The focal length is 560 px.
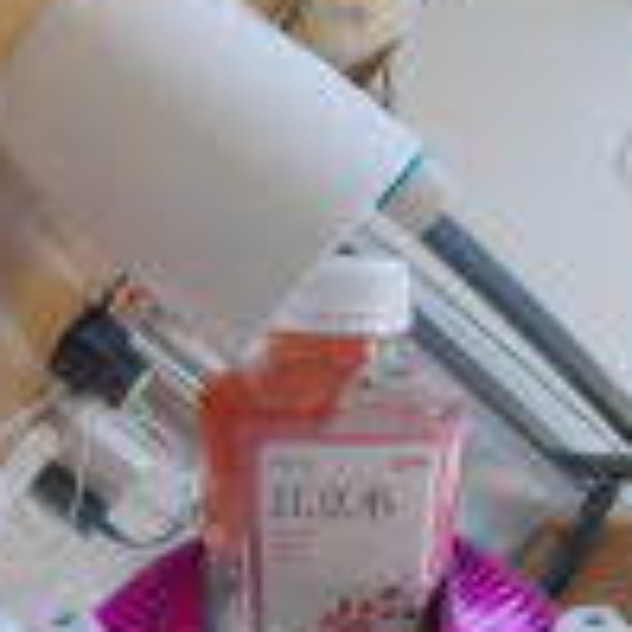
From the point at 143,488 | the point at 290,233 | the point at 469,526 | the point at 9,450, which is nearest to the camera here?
the point at 290,233

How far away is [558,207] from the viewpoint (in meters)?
0.72

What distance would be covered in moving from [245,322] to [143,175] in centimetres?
3.6

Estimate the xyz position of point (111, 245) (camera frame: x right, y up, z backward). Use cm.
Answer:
(-4.6, 1.6, -12.0)

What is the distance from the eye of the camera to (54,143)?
10.9cm

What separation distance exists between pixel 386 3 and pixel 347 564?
21.6cm

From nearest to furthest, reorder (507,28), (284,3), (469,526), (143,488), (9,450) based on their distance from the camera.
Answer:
(284,3)
(9,450)
(143,488)
(469,526)
(507,28)

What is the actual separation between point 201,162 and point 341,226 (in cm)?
3.0

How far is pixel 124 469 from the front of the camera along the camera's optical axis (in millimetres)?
397

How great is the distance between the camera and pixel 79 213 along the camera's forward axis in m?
0.12

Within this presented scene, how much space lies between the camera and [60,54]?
10.1cm

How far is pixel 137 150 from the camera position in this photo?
0.341 feet

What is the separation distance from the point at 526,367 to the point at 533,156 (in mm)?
304

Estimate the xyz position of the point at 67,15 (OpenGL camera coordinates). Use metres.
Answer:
(-0.054, 0.065, -0.100)

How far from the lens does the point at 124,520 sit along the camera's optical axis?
46.5 centimetres

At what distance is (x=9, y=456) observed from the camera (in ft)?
1.24

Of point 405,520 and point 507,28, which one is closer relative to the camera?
point 405,520

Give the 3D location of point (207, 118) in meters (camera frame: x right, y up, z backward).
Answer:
(-0.021, 0.038, -0.102)

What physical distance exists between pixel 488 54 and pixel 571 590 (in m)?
0.72

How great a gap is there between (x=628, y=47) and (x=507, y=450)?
2.628 ft

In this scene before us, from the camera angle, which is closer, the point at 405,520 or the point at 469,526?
the point at 405,520

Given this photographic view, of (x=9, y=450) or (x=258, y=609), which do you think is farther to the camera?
(x=9, y=450)

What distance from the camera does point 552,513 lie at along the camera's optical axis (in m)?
0.61
